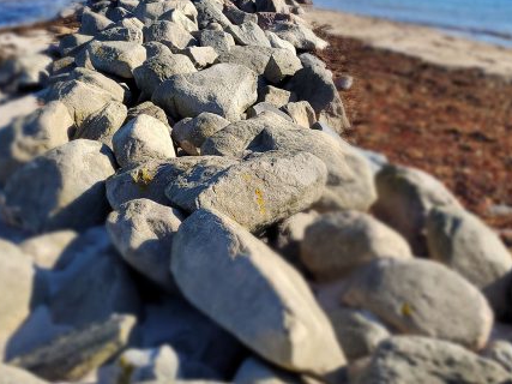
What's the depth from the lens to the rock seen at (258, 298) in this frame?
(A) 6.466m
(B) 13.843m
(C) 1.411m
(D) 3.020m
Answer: D
